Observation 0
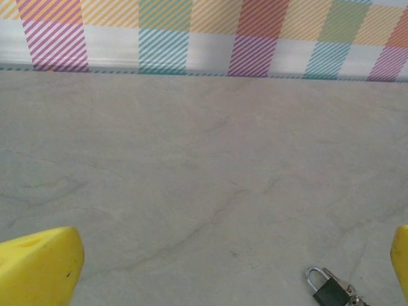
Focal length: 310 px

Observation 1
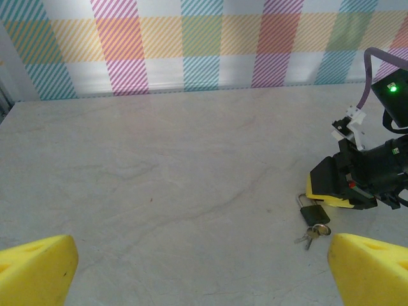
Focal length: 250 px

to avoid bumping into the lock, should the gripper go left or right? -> left
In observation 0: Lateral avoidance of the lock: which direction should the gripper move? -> left
